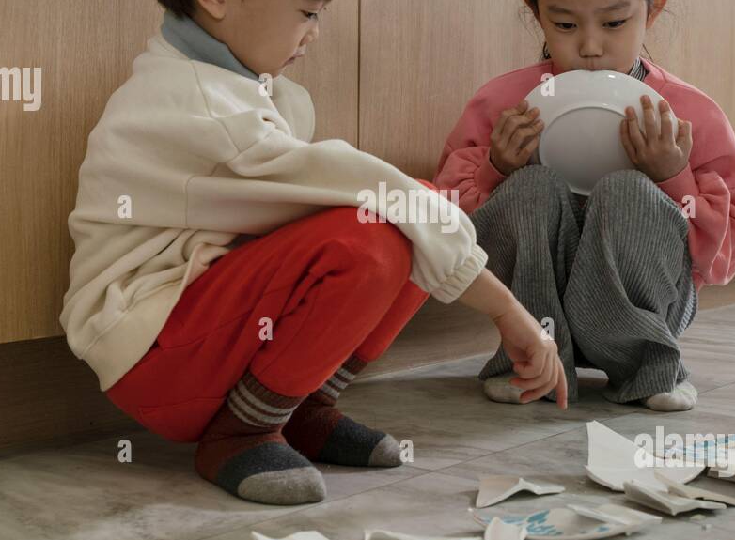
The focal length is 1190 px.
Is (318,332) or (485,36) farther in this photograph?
(485,36)

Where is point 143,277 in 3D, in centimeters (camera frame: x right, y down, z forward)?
(-21, 1, 112)

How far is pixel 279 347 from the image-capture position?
1099 millimetres

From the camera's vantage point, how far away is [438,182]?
1638mm

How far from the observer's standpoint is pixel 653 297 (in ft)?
4.97

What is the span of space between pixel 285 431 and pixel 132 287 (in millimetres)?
234

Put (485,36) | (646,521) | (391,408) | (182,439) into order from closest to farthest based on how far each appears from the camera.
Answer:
(646,521), (182,439), (391,408), (485,36)

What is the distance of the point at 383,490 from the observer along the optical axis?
1107 mm

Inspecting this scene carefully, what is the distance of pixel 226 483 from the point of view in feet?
3.60

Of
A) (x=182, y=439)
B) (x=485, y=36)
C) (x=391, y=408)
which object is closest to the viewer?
(x=182, y=439)

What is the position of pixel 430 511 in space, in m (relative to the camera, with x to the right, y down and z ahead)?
(0.05, 0.21, 1.04)

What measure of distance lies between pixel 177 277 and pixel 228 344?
8 cm

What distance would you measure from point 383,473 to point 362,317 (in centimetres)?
18

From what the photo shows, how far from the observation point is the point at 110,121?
1.13 metres

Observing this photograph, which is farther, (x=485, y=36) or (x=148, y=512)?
(x=485, y=36)

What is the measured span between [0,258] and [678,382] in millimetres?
853

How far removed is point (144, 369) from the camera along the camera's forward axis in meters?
1.12

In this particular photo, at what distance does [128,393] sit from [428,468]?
0.30 metres

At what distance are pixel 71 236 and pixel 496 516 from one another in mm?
526

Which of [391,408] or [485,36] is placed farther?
[485,36]

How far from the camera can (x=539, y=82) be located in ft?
5.42

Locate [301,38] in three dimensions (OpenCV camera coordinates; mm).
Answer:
(-66, -232, 1195)

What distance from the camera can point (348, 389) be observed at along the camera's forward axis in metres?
1.58
